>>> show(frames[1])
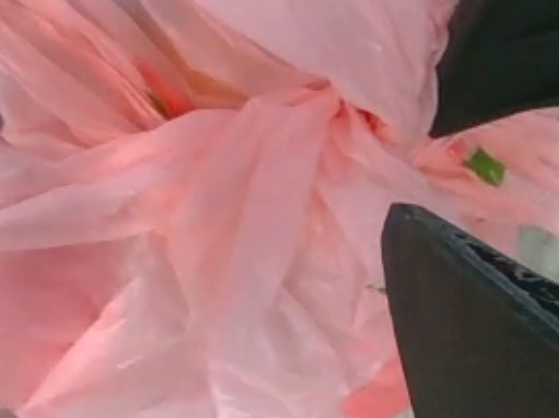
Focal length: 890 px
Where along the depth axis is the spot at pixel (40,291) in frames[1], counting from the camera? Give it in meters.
0.254 metres

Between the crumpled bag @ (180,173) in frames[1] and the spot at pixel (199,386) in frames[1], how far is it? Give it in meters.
0.058 metres

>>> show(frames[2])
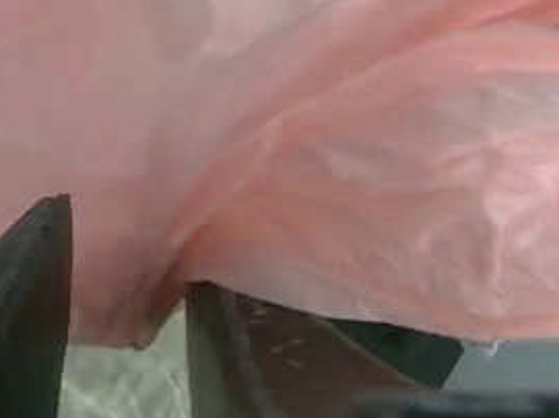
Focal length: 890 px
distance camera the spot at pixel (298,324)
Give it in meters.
0.095 metres

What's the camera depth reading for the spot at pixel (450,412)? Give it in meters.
0.035 metres

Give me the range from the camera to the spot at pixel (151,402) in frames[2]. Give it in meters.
0.449 metres

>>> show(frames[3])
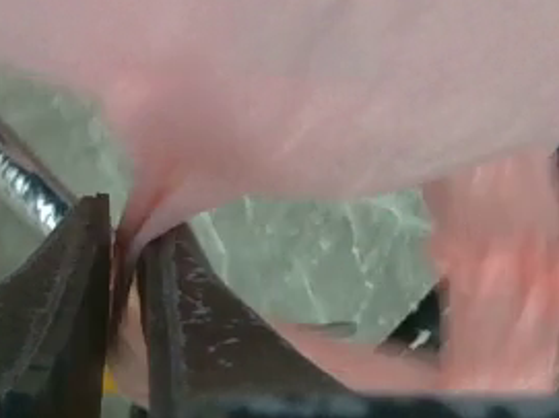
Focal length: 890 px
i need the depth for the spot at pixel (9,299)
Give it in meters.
0.096 metres

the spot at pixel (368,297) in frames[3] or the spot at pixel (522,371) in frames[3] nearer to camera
the spot at pixel (522,371) in frames[3]

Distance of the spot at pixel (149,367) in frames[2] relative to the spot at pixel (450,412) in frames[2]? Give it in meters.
0.426 metres

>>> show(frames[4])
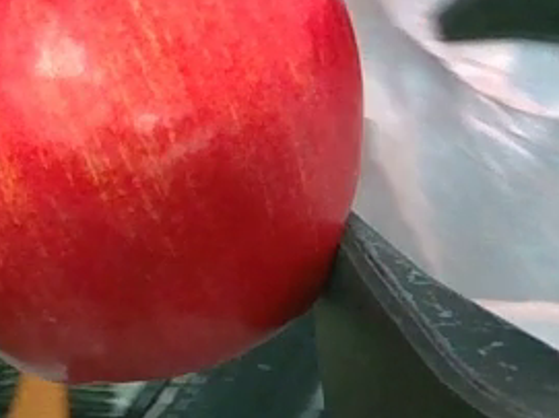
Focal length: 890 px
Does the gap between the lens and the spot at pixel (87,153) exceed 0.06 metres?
yes

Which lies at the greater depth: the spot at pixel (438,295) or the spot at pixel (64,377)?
the spot at pixel (64,377)

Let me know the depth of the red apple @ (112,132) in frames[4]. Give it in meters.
0.105 metres

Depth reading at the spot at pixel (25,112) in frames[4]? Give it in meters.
0.104 metres

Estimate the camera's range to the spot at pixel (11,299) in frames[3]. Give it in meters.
0.096 metres

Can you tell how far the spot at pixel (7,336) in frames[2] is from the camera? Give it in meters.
0.090 metres

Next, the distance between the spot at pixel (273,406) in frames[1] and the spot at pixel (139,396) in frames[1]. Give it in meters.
0.042 metres

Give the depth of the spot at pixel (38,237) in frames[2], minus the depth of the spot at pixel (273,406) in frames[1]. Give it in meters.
-0.113 metres

